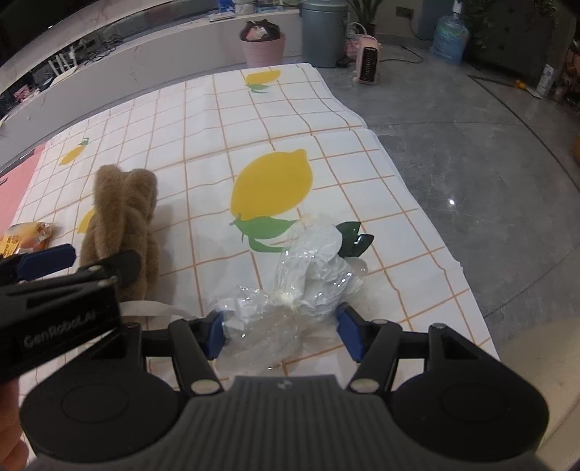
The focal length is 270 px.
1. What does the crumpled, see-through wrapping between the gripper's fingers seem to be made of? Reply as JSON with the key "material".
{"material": "plastic"}
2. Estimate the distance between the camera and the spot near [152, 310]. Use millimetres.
143
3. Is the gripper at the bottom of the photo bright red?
No, it's black.
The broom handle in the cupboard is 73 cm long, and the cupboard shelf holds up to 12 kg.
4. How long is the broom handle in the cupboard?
The broom handle is 73 cm long.
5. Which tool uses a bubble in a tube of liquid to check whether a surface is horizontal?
A spirit level
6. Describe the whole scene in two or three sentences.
A black gripper reaches over a table covered with a white cloth that has a grid of lines and printed lemons. A crumpled clear bundle lies between its fingers, and a fuzzy brown object stands to the left. Behind the table are a grey floor, a pink pot, a grey bin and a large bottle.
